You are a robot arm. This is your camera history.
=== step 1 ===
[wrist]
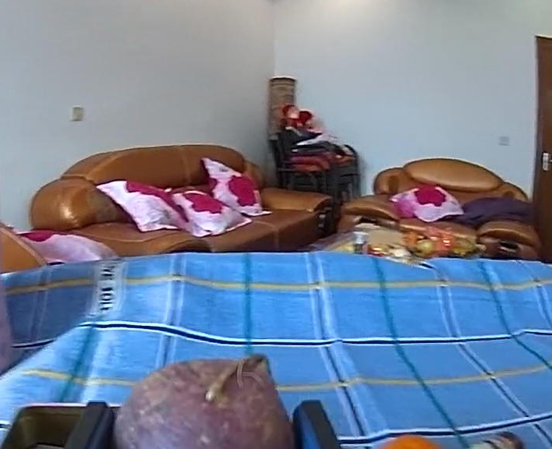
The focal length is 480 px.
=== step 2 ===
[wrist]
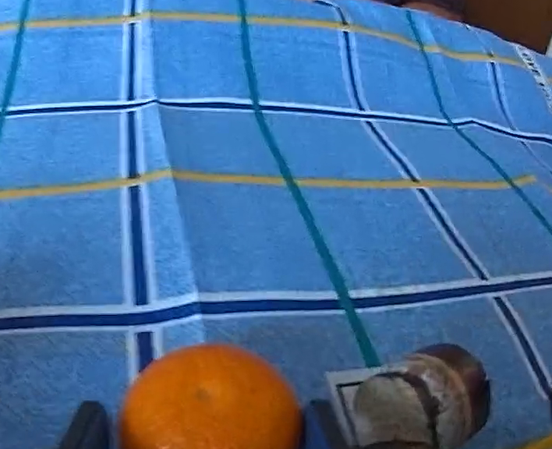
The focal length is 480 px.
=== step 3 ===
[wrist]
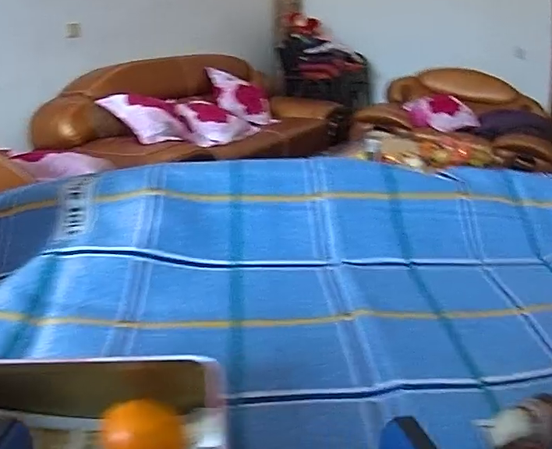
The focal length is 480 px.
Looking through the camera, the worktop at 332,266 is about 1.3 feet away.
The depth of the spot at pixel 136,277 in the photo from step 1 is 1.6 feet.
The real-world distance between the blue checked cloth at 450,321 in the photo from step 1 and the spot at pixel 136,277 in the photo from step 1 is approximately 1.2 feet.
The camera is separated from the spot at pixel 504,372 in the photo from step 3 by 0.9 feet.
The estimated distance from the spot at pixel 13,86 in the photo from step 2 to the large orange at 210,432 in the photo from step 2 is 0.8 feet.
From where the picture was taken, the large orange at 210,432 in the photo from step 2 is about 0.3 feet away.
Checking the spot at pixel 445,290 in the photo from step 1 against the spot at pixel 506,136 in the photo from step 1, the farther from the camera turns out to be the spot at pixel 506,136 in the photo from step 1.
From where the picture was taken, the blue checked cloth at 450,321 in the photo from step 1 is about 1.7 feet away.
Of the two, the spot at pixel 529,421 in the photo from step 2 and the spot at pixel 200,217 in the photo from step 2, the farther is the spot at pixel 200,217 in the photo from step 2.
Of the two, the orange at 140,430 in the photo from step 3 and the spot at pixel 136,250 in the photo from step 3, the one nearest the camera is the orange at 140,430 in the photo from step 3.
